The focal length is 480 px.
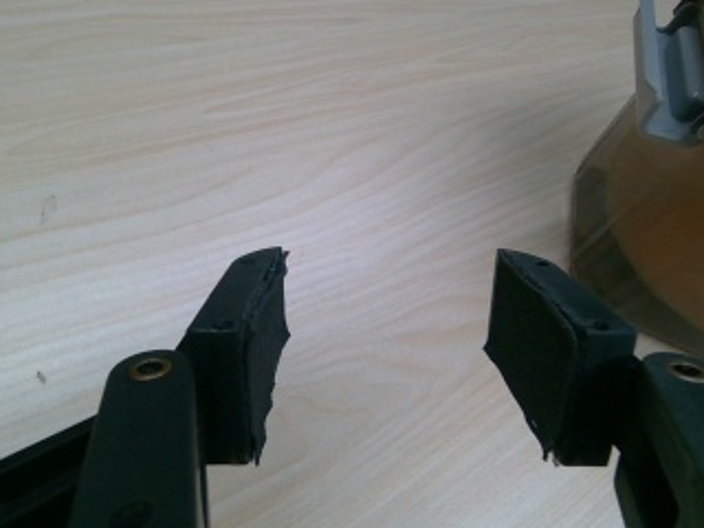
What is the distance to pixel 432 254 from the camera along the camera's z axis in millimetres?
264

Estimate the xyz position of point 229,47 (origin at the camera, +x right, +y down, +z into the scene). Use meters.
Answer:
(-0.079, -0.141, 0.309)

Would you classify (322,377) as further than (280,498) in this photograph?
Yes

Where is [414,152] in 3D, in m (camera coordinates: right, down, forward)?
(0.039, -0.070, 0.300)

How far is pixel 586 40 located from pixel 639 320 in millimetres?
287

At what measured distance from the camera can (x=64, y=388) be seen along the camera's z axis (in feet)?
0.610

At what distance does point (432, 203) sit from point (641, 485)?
0.742 ft

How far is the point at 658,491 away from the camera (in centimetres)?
6.3

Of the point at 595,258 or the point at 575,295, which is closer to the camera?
the point at 575,295

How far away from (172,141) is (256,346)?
8.38 inches

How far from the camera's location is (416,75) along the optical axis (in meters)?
0.340

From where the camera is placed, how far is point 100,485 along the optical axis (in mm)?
49

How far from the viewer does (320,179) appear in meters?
0.271

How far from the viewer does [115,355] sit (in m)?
0.197

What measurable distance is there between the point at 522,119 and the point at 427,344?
200 millimetres

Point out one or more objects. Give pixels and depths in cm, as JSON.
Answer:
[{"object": "grey latch", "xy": [680, 75], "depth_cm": 20.6}, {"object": "box wall", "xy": [698, 254], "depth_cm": 21.9}]

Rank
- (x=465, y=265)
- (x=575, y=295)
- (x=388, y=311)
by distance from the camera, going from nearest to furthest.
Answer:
(x=575, y=295) → (x=388, y=311) → (x=465, y=265)

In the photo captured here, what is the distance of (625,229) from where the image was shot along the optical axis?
25.0cm
